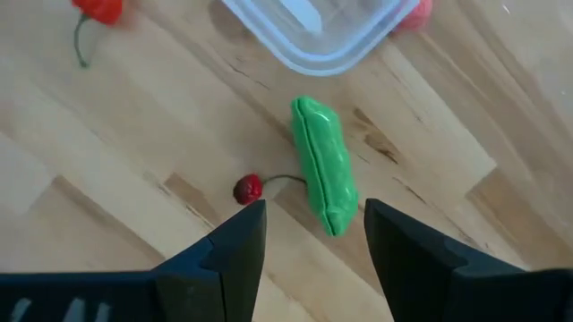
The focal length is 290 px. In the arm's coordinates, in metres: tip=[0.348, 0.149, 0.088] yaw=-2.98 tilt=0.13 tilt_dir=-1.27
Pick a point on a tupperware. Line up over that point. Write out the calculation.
Tupperware: at (331, 37)
Where the gripper would land: (310, 165)
Gap right in the image ≈ 0.014 m
Gap up in the image ≈ 0.079 m
Image right, in the arm's axes = (cos(yaw), sin(yaw)) = (cos(-2.98), sin(-2.98)) = (-0.987, -0.161)
Image up, in the arm's axes = (-sin(yaw), cos(yaw)) = (0.161, -0.987)
Move = gap right * image right + gap up * image up = 0.014 * (-0.987, -0.161) + 0.079 * (0.161, -0.987) = (-0.001, -0.080) m
Target = tip + move = (0.348, 0.149) + (-0.001, -0.080) = (0.347, 0.069) m
Distance to move = sqrt((-0.001)^2 + (-0.080)^2) = 0.080 m
Already lined up (within 0.02 m)? 0.080 >= 0.02, so no
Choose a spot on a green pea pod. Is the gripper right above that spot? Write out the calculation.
Green pea pod: at (324, 167)
Where the gripper would land: (310, 165)
Gap right in the image ≈ 0.009 m
Gap up in the image ≈ -0.001 m
Image right, in the arm's axes = (cos(yaw), sin(yaw)) = (cos(-2.98), sin(-2.98)) = (-0.987, -0.161)
Image up, in the arm's axes = (-sin(yaw), cos(yaw)) = (0.161, -0.987)
Move = gap right * image right + gap up * image up = 0.009 * (-0.987, -0.161) + (-0.001) * (0.161, -0.987) = (-0.009, 0.000) m
Target = tip + move = (0.348, 0.149) + (-0.009, 0.000) = (0.339, 0.149) m
Distance to move = sqrt((-0.009)^2 + 0.000^2) = 0.009 m
Lined up (within 0.02 m)? 0.009 < 0.02, so yes
